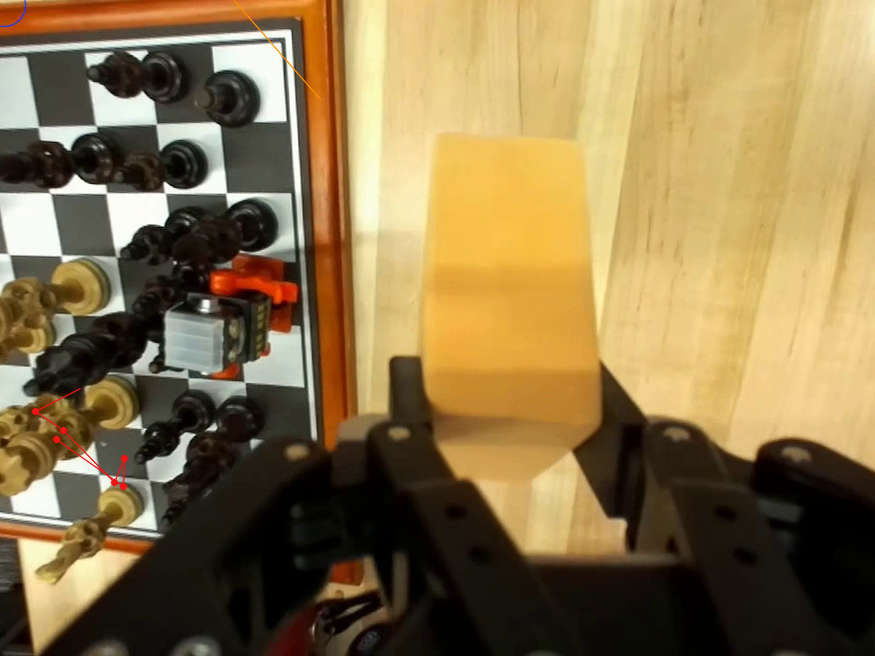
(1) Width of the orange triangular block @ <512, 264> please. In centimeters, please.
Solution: Maybe 3.9 centimeters.
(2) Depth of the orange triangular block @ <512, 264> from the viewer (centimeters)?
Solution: That's 15.6 centimeters.
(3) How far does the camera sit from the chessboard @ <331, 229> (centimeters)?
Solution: About 38.8 centimeters.
